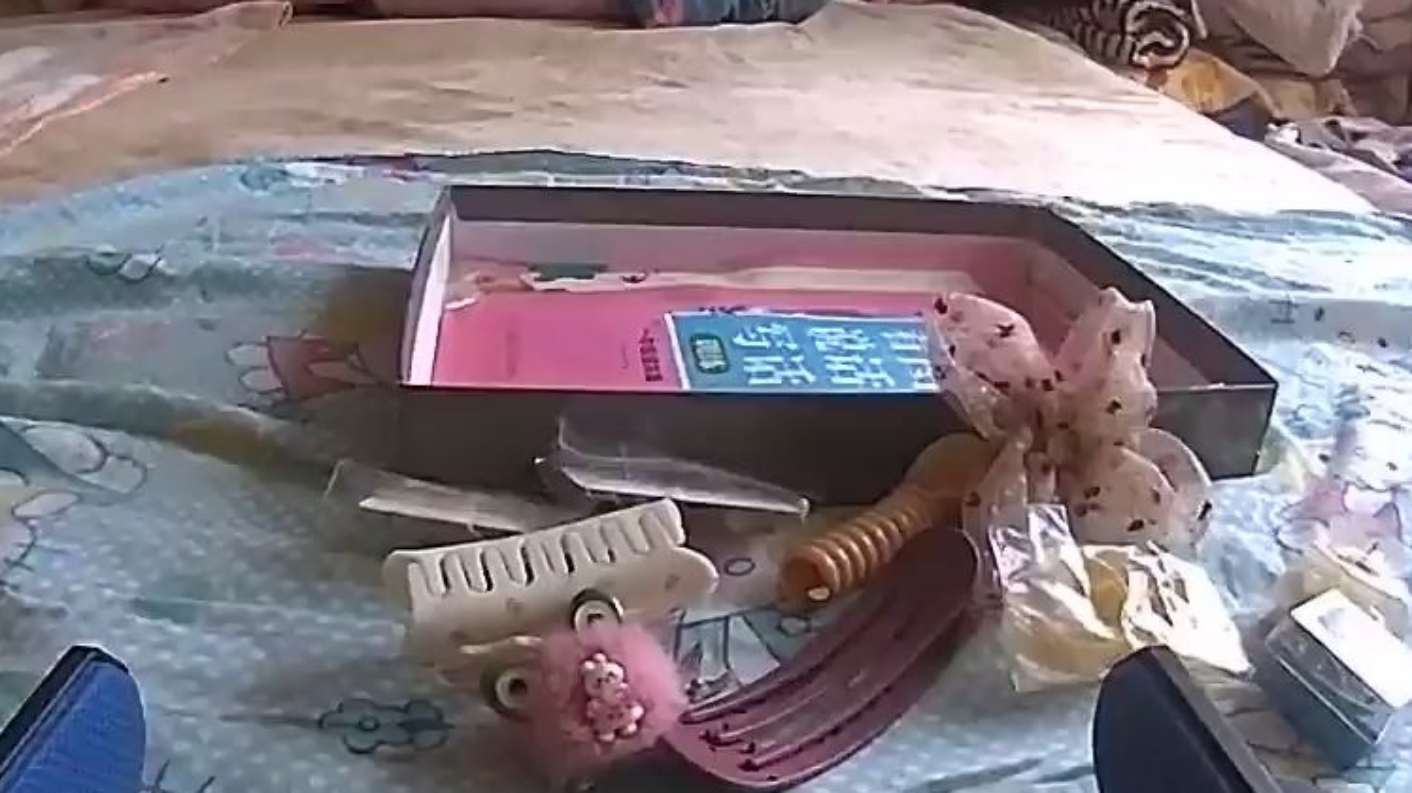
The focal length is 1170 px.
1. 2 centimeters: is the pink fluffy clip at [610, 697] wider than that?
Yes.
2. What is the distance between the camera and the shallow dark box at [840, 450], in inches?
13.7 inches.
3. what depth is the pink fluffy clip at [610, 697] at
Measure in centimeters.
23.7 centimeters.
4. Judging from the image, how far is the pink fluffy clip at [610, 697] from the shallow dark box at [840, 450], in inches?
5.4 inches.
